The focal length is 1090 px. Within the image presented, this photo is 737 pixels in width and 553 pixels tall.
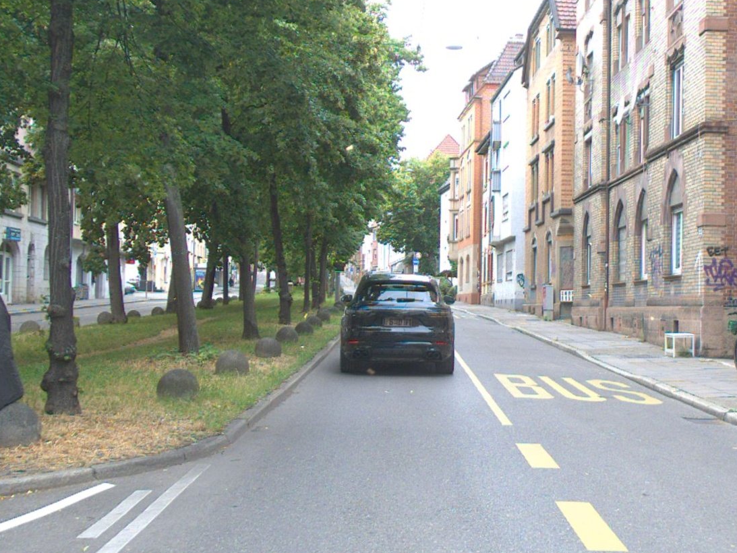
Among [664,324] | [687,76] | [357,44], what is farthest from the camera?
[664,324]

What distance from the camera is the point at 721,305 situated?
23725mm

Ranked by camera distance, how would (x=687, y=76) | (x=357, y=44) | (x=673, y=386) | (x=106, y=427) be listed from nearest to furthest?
(x=106, y=427) < (x=673, y=386) < (x=357, y=44) < (x=687, y=76)

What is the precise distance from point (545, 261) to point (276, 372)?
109 ft

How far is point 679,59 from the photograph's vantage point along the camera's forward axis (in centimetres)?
2668

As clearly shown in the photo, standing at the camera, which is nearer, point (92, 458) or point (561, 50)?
point (92, 458)

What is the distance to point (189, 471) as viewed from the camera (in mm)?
9071

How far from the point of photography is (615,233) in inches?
1369

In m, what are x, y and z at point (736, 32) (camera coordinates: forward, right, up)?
(23.88, 8.26, 5.21)

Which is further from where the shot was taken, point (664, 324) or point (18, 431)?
point (664, 324)

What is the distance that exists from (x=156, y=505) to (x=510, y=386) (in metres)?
9.93

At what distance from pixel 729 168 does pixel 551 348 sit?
6.35m

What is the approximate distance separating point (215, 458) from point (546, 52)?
136ft

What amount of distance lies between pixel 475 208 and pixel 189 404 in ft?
217

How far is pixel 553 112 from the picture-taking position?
46.9 metres

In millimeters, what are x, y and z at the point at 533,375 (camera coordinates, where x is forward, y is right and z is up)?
(19008, 2904, -1670)

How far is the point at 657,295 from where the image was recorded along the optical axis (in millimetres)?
28169

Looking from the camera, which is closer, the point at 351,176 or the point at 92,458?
the point at 92,458

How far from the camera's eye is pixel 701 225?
947 inches

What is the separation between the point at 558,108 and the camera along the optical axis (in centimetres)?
4507

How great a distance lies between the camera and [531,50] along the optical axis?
2087 inches

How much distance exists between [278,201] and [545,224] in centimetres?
1813

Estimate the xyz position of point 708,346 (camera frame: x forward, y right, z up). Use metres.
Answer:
(23.67, 7.55, -1.48)
